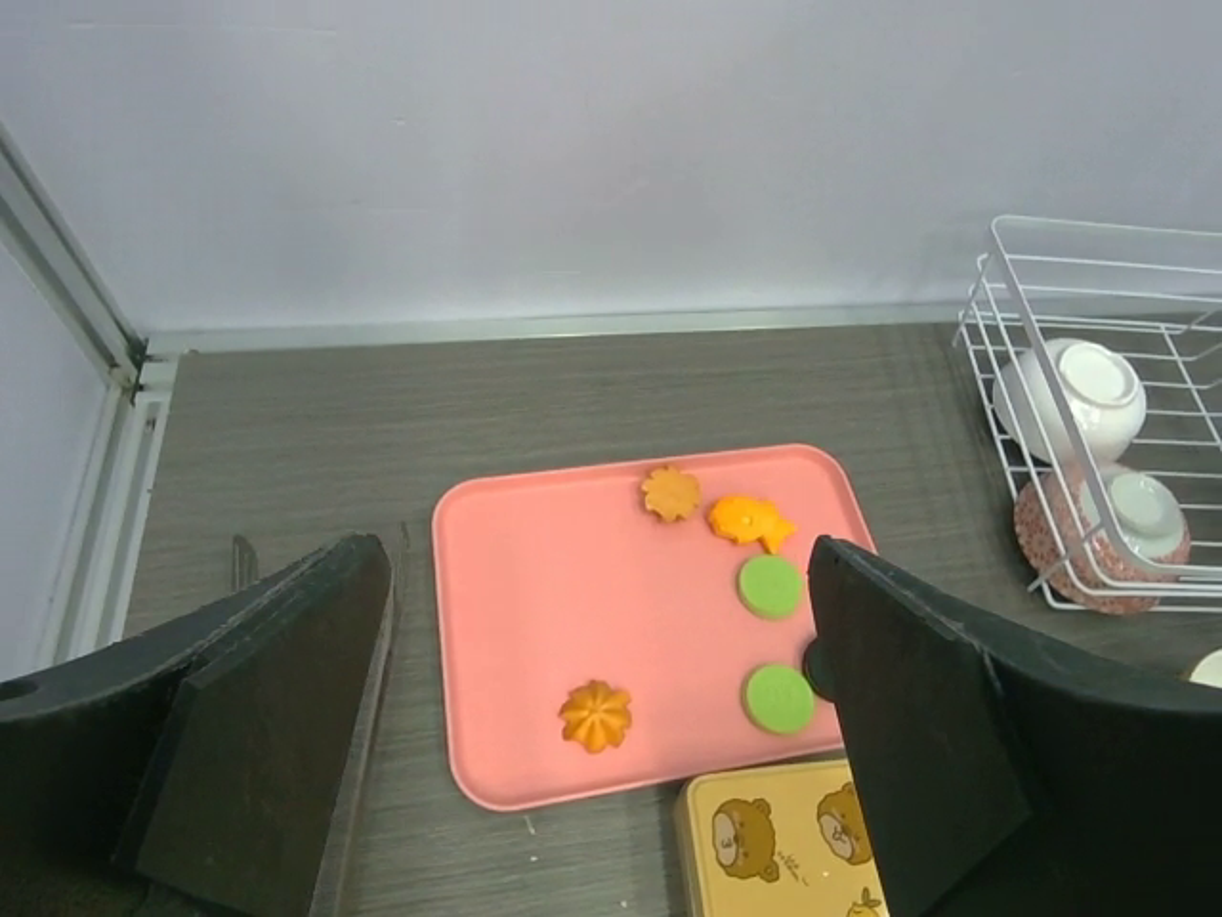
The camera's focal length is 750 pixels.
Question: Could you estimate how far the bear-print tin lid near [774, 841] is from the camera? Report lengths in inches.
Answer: The depth is 15.3 in.

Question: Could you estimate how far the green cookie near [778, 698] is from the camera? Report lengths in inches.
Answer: The depth is 18.7 in.

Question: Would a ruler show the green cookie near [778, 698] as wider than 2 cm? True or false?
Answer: True

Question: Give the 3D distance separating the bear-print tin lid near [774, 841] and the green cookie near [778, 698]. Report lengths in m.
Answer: About 0.100 m, straight-line.

